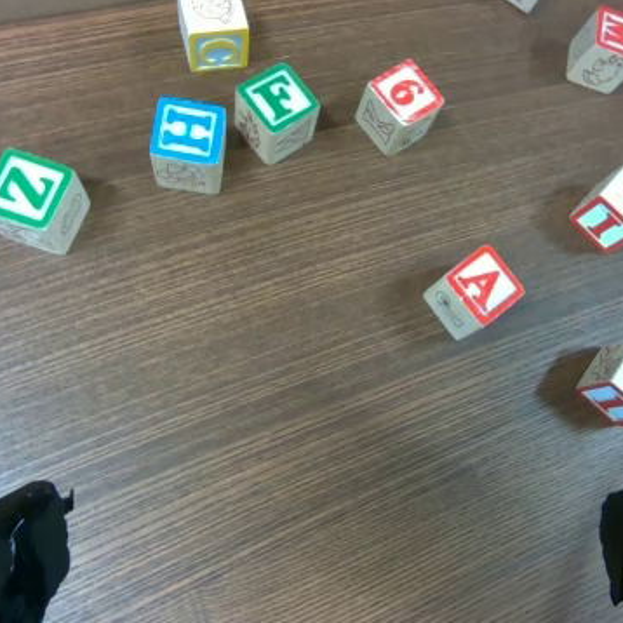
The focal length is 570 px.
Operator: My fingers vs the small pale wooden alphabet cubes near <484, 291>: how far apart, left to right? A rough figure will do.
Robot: To be in line with the small pale wooden alphabet cubes near <484, 291>, the fingertips should slide 6 cm to the right.
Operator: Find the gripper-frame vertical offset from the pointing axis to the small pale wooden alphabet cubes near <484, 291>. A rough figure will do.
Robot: For the arm to point straight at the small pale wooden alphabet cubes near <484, 291>, its up/down shift in the tool frame is 3 cm down.
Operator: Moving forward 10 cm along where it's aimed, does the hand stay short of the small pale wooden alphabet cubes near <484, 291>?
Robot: Yes.
